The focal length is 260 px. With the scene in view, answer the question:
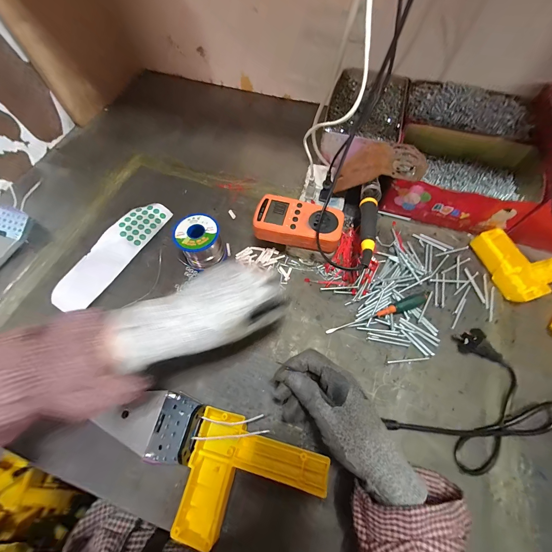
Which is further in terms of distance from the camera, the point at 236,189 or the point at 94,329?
the point at 236,189

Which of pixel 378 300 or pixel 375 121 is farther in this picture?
pixel 375 121

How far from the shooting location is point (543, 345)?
352mm

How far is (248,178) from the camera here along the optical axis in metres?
0.52

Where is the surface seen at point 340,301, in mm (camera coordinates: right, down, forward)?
(97, 38, 389)

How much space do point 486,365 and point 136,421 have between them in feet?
1.47

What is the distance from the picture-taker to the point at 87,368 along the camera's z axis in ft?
0.67

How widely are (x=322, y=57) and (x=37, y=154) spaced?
603 millimetres

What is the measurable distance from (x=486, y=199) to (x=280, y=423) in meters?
0.43

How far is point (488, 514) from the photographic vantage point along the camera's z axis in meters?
0.28

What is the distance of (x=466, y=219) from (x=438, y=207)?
0.167 ft

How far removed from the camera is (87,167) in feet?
1.72

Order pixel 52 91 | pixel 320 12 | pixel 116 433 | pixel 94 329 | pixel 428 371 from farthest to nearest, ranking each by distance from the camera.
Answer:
1. pixel 52 91
2. pixel 320 12
3. pixel 428 371
4. pixel 116 433
5. pixel 94 329

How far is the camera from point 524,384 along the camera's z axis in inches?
13.12

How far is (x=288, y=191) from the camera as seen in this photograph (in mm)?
493

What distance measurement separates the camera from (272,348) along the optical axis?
0.36 m

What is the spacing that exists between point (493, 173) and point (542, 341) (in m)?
0.30

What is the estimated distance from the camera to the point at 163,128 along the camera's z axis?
568 mm

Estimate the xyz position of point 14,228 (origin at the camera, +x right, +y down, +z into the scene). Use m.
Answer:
(-0.426, -0.078, 0.423)

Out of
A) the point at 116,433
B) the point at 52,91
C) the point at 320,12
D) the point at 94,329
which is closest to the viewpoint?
the point at 94,329

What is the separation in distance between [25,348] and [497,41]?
774 millimetres

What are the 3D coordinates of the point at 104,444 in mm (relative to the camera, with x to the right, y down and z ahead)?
(-201, 198, 305)

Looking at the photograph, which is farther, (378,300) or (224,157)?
(224,157)
